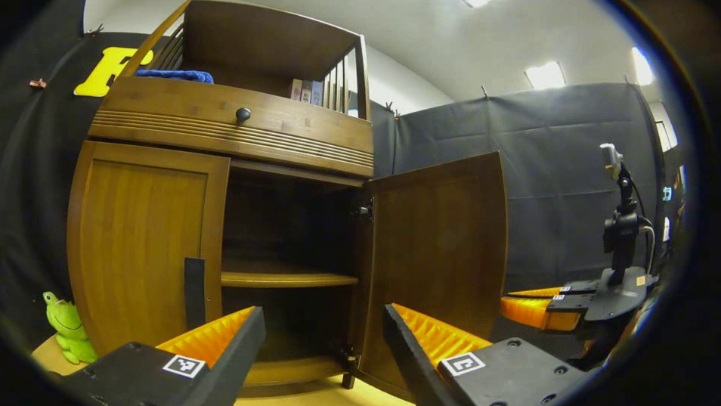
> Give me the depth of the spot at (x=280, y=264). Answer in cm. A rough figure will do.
55 cm
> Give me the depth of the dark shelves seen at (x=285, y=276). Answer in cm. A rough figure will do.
43 cm
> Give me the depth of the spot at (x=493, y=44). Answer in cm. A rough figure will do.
157 cm
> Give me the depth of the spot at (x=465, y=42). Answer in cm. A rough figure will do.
166 cm
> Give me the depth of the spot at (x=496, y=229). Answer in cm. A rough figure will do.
28 cm
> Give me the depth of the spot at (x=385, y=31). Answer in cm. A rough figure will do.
165 cm
